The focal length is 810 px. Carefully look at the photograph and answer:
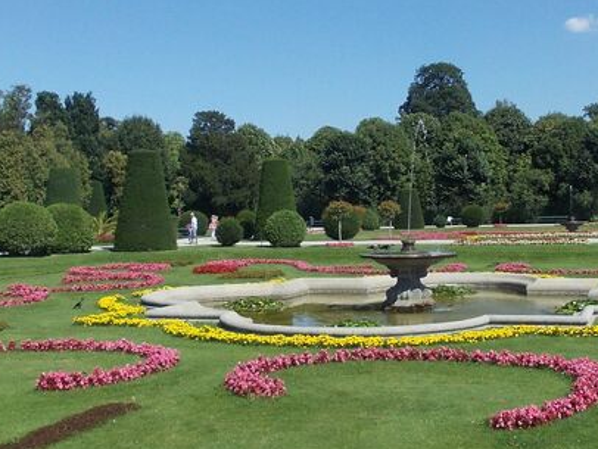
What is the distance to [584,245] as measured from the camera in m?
26.9

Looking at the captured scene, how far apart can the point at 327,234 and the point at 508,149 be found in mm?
30559

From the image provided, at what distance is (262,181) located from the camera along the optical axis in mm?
36197

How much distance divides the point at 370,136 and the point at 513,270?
123ft

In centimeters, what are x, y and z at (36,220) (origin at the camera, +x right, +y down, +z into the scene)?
(-882, -17, 2869)

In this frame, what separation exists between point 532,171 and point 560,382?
5322 centimetres

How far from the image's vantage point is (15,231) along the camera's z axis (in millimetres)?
28463

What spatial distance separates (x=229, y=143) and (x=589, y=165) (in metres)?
26.9

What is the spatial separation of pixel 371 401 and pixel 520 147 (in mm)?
60156

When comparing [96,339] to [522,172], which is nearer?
[96,339]

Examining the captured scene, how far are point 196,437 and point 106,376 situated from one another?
260 cm

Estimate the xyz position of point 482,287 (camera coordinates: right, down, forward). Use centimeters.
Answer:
(428, 148, 1849)

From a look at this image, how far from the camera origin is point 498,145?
207 feet

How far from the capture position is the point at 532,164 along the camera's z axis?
63.7 meters

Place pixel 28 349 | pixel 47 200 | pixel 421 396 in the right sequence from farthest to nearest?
pixel 47 200 → pixel 28 349 → pixel 421 396

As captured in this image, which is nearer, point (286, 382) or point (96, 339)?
point (286, 382)

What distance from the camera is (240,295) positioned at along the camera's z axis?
57.5ft

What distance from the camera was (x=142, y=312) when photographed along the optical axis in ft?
49.6

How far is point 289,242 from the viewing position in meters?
31.9

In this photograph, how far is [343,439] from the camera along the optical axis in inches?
289

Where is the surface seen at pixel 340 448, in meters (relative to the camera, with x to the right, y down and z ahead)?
(0.38, 1.96, 7.12)

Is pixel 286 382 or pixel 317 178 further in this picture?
pixel 317 178

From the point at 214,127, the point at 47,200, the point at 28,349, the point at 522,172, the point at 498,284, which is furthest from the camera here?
the point at 214,127
